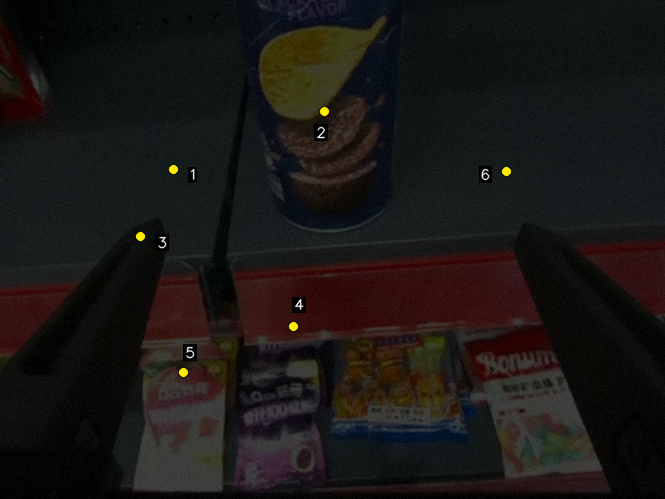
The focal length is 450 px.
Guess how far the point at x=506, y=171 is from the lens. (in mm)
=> Approximately 258mm
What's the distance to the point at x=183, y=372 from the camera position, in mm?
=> Approximately 591mm
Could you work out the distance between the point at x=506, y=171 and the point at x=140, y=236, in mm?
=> Approximately 209mm
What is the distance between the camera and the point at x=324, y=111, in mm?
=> Approximately 184mm
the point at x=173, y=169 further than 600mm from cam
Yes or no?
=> No
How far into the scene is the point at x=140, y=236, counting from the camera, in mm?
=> Approximately 112mm
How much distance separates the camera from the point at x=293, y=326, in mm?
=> Approximately 228mm
